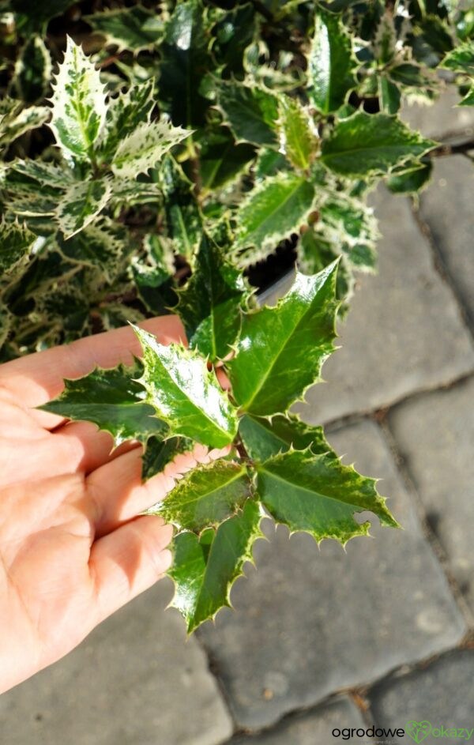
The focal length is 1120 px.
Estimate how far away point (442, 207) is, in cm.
67.2
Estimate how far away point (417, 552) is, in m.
0.626
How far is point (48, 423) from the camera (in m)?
0.448
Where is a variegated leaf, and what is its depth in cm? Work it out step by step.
Position in the image: (77, 105)
Endpoints: (70, 39), (78, 160)
Apparent span = √((78 - 70)² + (160 - 39)²) = 121 px
Actual span ≈ 4.1 cm
Distance from the camera = focal length × actual span / apparent span = 1120 × 4.1 / 121 = 38.0 cm
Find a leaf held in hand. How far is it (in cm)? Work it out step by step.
Position in the image: (186, 393)
Endpoints: (135, 329), (228, 443)
Apparent span = √((228 - 135)² + (443 - 329)²) = 147 px
Actual span ≈ 4.7 cm
Distance from the camera = focal length × actual span / apparent span = 1120 × 4.7 / 147 = 35.8 cm
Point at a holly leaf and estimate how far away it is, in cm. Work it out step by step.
Position in the image: (284, 345)
Endpoints: (245, 410), (335, 261)
Apparent span = √((335 - 245)² + (410 - 261)²) = 174 px
Actual span ≈ 5.8 cm
Distance from the camera = focal length × actual span / apparent span = 1120 × 5.8 / 174 = 37.3 cm
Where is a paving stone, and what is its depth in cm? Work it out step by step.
Position in the image: (332, 606)
Endpoints: (232, 705), (417, 523)
Apparent span = √((417 - 232)² + (705 - 523)²) = 260 px
Actual span ≈ 14.3 cm
Distance from the camera = focal length × actual span / apparent span = 1120 × 14.3 / 260 = 61.6 cm
